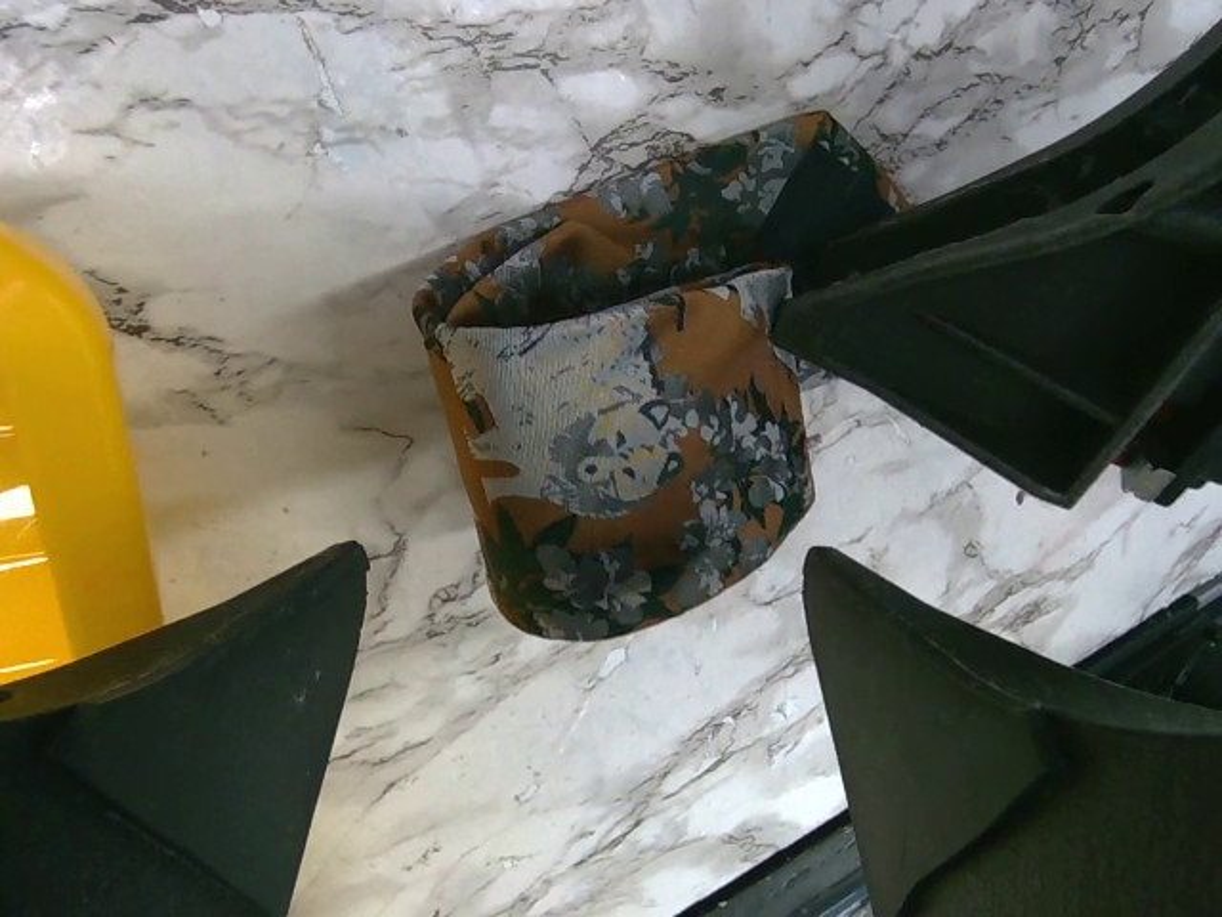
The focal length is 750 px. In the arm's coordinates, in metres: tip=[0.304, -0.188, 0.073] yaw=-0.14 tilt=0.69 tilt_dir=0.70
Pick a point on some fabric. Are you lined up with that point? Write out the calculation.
Fabric: pixel (621, 400)
Going straight down, the gripper lands at: (582, 561)
Gap right in the picture ≈ 0.011 m
Gap up in the picture ≈ 0.032 m
Picture right, in the arm's axes = (cos(yaw), sin(yaw)) = (cos(-0.14), sin(-0.14)) = (0.990, -0.140)
Picture up, in the arm's axes = (-sin(yaw), cos(yaw)) = (0.140, 0.990)
Move = gap right * picture right + gap up * picture up = 0.011 * (0.990, -0.140) + 0.032 * (0.140, 0.990) = (0.015, 0.030) m
Goal = tip + move = (0.304, -0.188) + (0.015, 0.030) = (0.319, -0.158) m
Distance to move = sqrt(0.015^2 + 0.030^2) = 0.034 m
Lined up (within 0.02 m)? 0.034 >= 0.02, so no
